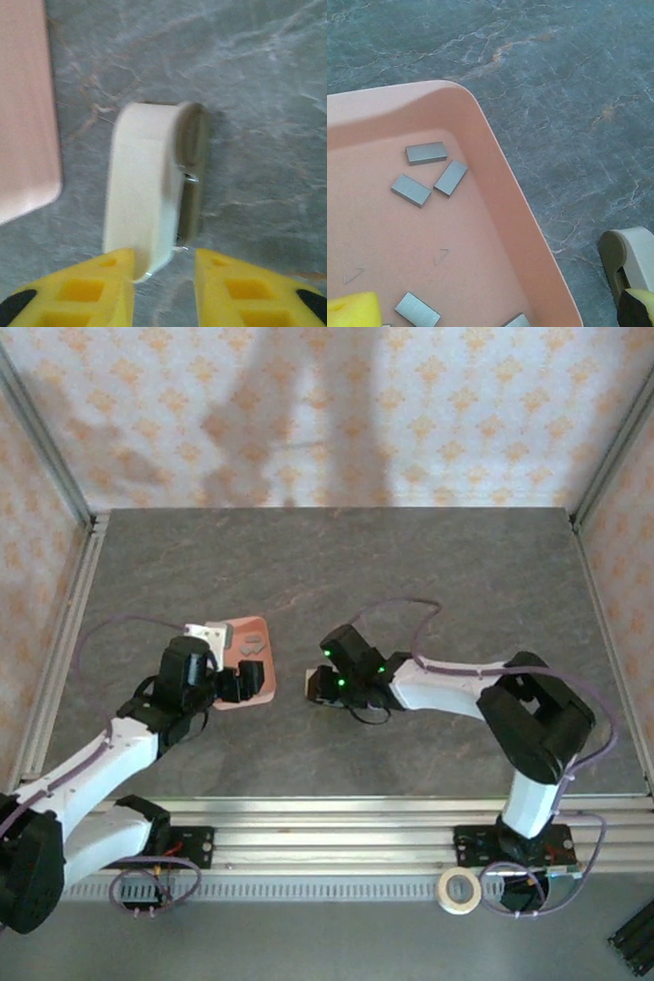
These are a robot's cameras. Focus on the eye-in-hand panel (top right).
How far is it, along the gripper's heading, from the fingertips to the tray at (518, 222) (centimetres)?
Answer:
around 9.0 cm
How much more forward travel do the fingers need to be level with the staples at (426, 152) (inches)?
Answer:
around 5.4 in
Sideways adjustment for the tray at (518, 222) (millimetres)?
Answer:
right by 12 mm
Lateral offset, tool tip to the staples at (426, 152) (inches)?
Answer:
left by 2.0 in
